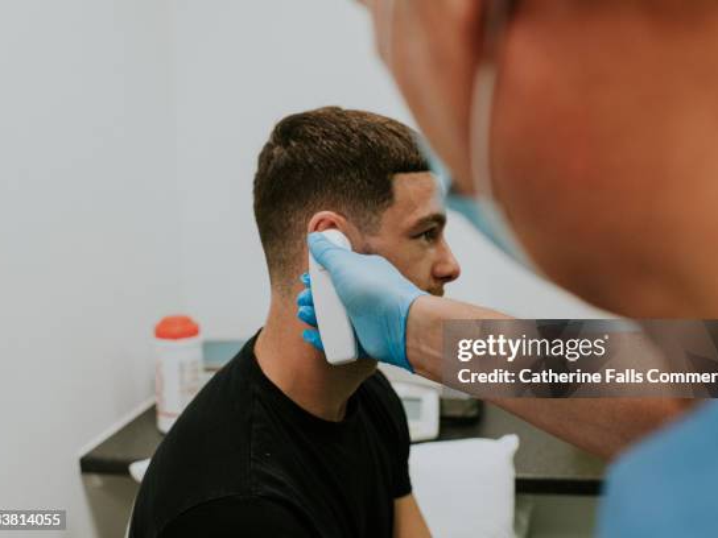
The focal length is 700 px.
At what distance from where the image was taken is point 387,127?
3.18 ft

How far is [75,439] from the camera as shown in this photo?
1.38 m

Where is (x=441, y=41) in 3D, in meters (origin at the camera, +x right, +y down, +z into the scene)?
(0.03, -0.07, 0.21)

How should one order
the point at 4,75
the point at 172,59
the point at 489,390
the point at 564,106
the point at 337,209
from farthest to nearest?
the point at 172,59 > the point at 4,75 > the point at 337,209 > the point at 489,390 > the point at 564,106

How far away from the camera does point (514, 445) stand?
4.53ft

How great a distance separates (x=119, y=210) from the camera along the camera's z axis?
1445mm

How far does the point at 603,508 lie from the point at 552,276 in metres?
0.08

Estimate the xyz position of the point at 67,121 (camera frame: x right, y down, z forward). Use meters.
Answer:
(-0.54, -0.27, 1.30)

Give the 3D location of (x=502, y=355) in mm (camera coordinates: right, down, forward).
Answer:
(86, 52, 417)

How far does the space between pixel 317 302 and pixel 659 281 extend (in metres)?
0.60

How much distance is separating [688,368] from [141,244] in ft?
4.36

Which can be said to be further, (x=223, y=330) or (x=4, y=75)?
(x=223, y=330)

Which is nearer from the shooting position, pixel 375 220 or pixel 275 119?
pixel 375 220

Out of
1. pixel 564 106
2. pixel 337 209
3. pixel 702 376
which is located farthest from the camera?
pixel 337 209

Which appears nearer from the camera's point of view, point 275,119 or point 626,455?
point 626,455

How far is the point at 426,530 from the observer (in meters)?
1.16

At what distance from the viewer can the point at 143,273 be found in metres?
1.53

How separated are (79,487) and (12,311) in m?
0.42

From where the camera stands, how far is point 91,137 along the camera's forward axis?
4.46 ft

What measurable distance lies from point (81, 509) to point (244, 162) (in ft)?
2.53

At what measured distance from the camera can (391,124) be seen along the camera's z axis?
0.98 meters

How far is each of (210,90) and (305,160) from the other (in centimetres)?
48

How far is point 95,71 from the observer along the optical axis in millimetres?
1362
